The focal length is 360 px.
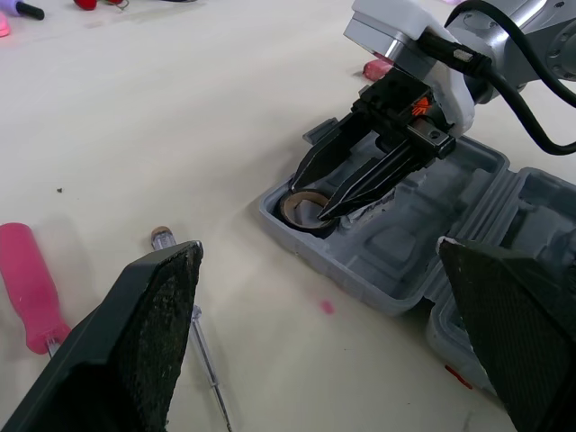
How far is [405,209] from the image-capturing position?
0.823 ft

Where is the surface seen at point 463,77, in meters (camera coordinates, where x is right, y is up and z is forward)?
(0.095, 0.078, 0.196)

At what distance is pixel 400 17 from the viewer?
161mm

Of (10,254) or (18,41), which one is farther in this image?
(18,41)

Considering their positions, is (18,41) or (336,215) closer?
(336,215)

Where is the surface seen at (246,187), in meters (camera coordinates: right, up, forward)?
(-0.033, 0.022, 0.257)

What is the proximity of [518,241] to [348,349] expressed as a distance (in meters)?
0.143

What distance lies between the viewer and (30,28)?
421 millimetres

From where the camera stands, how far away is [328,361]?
0.181 m

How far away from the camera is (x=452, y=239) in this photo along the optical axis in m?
0.101

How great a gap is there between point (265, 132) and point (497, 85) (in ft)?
0.602

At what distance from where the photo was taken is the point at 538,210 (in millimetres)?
259

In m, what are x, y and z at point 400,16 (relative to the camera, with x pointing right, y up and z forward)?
(0.049, 0.092, 0.161)

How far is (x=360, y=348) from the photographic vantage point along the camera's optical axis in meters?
0.187

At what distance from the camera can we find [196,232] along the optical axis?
227mm

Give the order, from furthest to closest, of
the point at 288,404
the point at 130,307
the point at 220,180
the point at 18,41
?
1. the point at 18,41
2. the point at 220,180
3. the point at 288,404
4. the point at 130,307

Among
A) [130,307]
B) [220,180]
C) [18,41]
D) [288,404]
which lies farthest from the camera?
[18,41]

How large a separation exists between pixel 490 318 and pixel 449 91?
148 millimetres

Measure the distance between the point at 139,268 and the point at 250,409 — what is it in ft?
0.387

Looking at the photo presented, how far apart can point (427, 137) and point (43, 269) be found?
0.746 feet

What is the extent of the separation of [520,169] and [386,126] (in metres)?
0.140

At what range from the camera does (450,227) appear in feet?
0.802

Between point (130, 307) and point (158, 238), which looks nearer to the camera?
point (130, 307)
